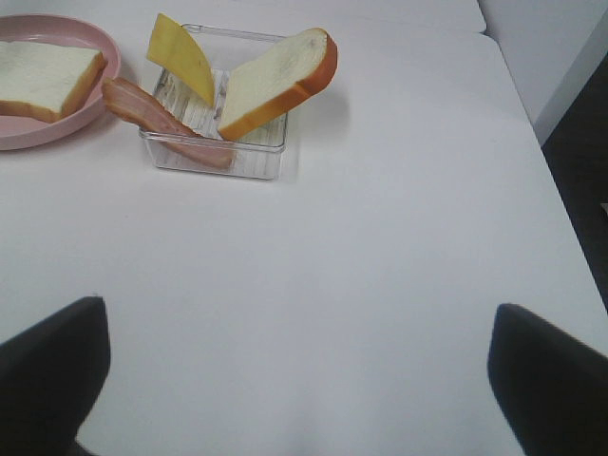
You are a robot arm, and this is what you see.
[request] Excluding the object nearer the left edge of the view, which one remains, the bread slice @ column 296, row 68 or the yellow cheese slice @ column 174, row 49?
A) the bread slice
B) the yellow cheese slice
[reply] A) the bread slice
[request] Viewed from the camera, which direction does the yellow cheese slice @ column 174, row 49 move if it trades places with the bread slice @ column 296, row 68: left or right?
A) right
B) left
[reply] A) right
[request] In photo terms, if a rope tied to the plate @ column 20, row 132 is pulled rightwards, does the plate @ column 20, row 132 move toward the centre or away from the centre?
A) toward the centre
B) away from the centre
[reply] A) toward the centre
